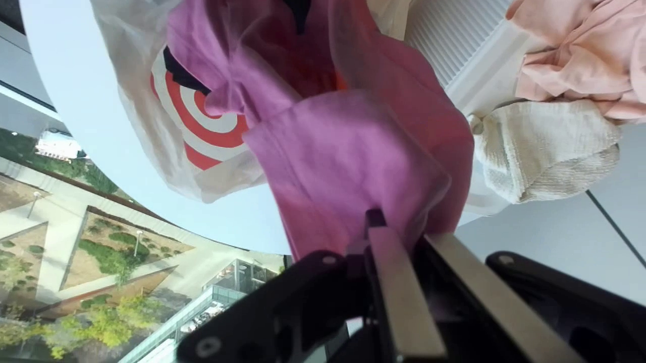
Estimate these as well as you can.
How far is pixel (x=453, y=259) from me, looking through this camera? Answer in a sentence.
The depth at pixel (x=453, y=259) is 12.0 cm.
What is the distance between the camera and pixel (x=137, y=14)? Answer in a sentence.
Looking through the camera, pixel (x=137, y=14) is about 31.7 cm away.
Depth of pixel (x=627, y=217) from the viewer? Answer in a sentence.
Measured from the camera, pixel (x=627, y=217) is 101.8 cm away.
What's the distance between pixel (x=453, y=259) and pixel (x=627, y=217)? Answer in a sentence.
From pixel (x=453, y=259) to pixel (x=627, y=217) it is 119.8 cm.
